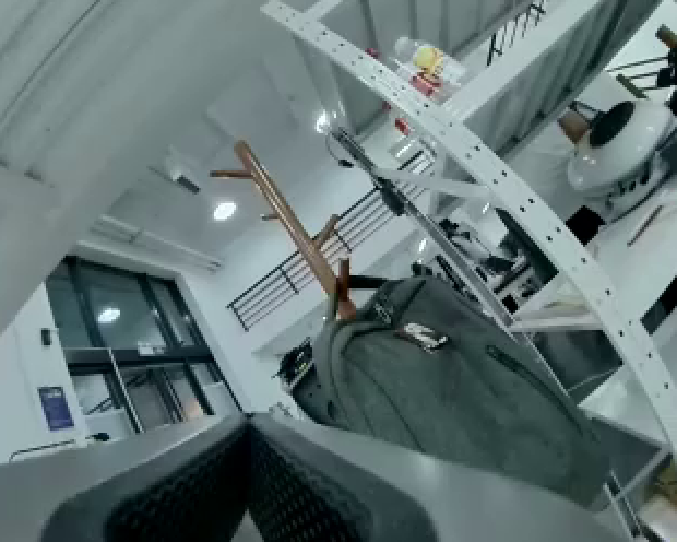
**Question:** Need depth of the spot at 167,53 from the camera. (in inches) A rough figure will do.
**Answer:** The depth is 51 inches.

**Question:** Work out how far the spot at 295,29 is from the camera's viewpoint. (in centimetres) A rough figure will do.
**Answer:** Close to 68 centimetres.

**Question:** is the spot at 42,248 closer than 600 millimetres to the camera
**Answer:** no

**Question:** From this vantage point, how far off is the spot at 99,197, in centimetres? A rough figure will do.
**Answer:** Approximately 157 centimetres.

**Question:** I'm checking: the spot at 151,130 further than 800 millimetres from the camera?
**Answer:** yes

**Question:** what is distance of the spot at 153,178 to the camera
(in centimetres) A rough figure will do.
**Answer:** Around 432 centimetres.

